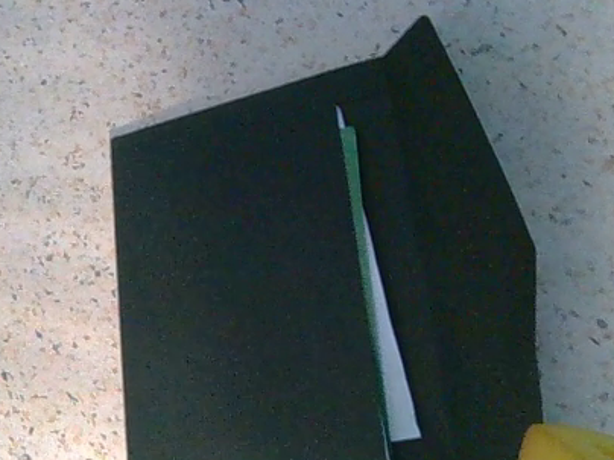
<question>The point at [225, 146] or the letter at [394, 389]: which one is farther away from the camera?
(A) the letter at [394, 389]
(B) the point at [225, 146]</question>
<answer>B</answer>
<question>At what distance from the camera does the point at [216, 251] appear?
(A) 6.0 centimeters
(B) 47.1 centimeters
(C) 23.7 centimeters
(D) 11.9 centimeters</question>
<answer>C</answer>
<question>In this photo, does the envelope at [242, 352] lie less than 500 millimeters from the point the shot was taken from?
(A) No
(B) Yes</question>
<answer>B</answer>
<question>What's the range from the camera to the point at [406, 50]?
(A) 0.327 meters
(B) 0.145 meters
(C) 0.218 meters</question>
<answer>C</answer>
